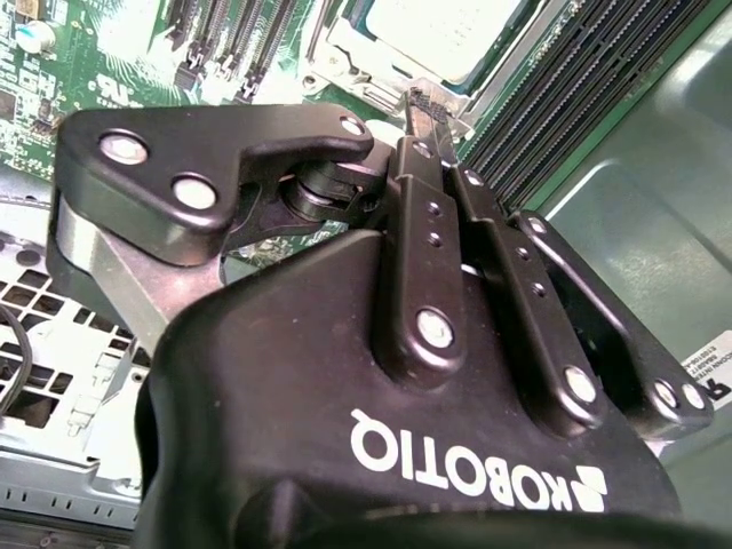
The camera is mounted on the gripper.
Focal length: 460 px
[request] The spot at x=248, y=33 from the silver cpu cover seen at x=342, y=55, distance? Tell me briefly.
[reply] That's roughly 3.3 cm.
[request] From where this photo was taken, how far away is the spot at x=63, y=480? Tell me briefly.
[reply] 23.1 cm or so.
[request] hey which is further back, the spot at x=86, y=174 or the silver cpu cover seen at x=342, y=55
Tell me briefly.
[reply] It's the silver cpu cover seen at x=342, y=55.
